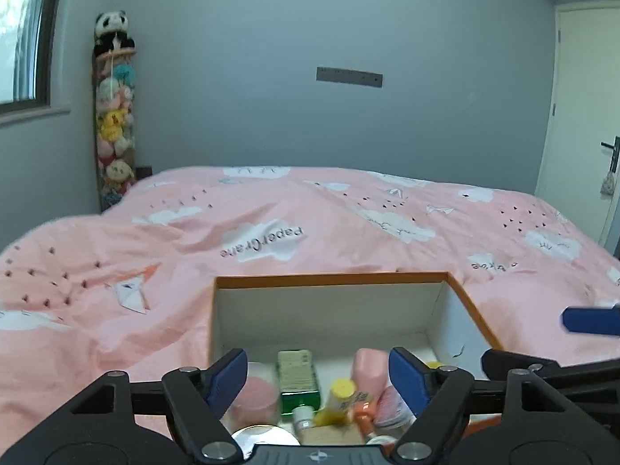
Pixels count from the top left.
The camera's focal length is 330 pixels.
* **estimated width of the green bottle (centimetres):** 4.4
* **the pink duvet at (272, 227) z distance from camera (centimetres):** 68.3
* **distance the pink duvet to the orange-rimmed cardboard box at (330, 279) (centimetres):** 32.8
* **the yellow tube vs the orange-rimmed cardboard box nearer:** yellow tube
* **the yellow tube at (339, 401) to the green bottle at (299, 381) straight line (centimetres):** 7.8
